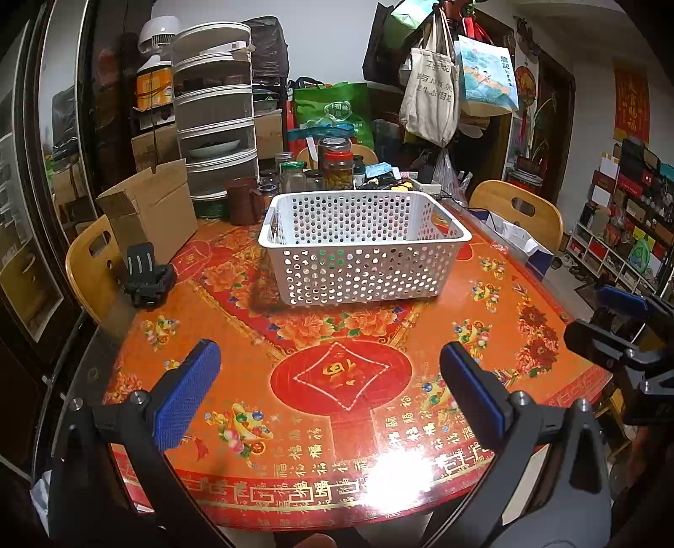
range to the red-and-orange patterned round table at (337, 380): 30.0cm
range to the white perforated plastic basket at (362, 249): 32.3cm
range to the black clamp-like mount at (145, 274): 37.5cm
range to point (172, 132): 84.8cm
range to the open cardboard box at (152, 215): 42.4cm
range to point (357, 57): 110.9cm
